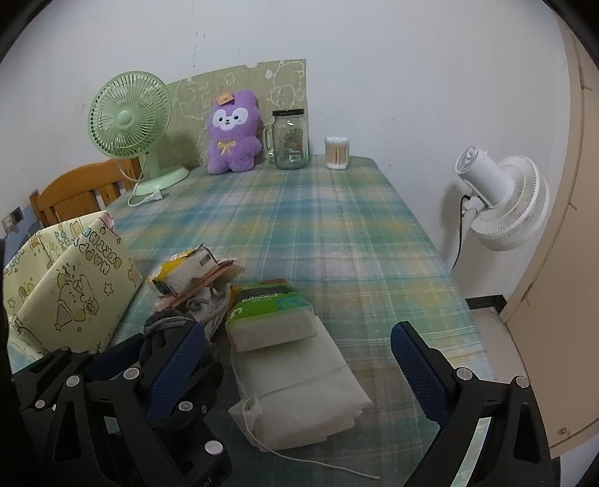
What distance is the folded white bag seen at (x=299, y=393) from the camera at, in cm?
11.5 cm
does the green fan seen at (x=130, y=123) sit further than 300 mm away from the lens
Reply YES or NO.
YES
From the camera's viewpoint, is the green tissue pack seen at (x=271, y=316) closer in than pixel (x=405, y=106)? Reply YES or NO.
YES
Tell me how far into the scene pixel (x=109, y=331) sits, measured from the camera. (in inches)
6.4 in
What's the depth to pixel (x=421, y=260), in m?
0.244 m
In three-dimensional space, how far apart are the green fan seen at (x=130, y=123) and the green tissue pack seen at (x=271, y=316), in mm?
529 mm
